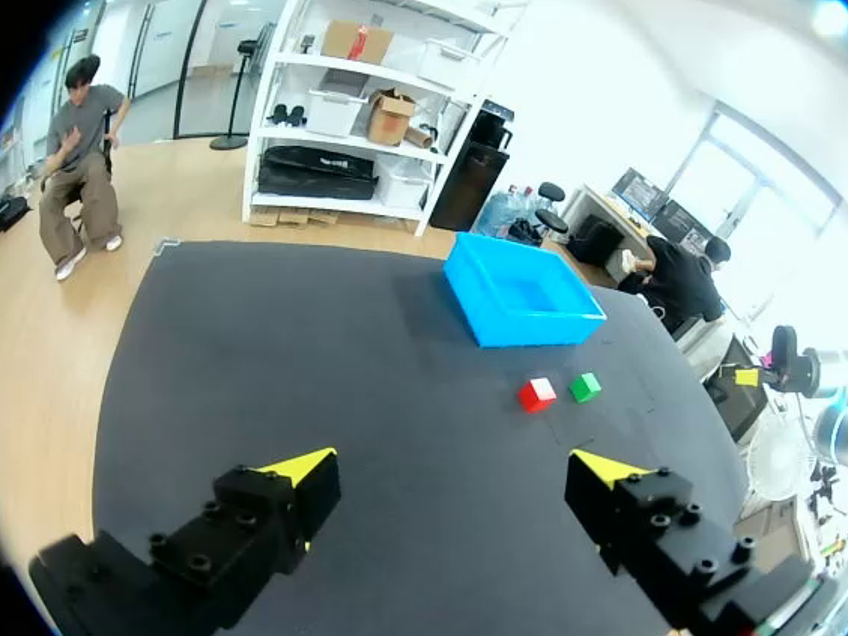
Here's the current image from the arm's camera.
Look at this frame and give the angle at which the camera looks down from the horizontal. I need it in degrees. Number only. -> 40
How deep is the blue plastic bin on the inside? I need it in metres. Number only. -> 0.066
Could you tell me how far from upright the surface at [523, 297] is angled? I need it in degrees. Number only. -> 89
